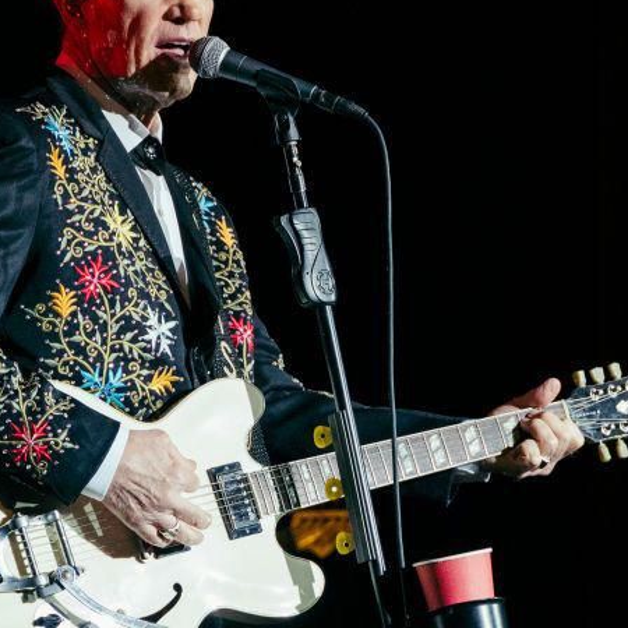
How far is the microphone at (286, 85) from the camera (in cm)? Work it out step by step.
Opposite edges: (198, 39), (366, 119)
Physical size parallel to the image plane ~ 20.9 cm
Size in the image = sqrt((366 - 198)**2 + (119 - 39)**2) = 186 px
Focal length ~ 6490 px
Depth = focal length * physical size / size in the image = 6490 * 20.9 / 186 = 729.3 cm
